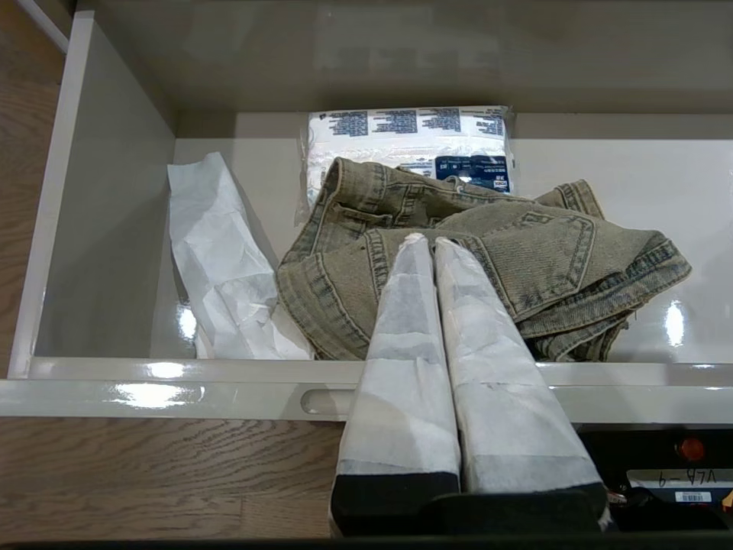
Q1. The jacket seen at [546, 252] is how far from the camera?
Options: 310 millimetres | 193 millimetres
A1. 310 millimetres

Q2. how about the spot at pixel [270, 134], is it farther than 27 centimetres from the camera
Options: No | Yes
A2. Yes

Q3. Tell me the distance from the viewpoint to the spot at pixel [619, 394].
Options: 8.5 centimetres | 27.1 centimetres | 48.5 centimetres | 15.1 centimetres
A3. 27.1 centimetres

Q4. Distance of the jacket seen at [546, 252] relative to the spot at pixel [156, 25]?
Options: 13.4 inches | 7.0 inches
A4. 13.4 inches

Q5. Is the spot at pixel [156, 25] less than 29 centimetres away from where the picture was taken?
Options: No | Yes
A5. No

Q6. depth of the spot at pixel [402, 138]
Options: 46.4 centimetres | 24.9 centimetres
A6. 46.4 centimetres

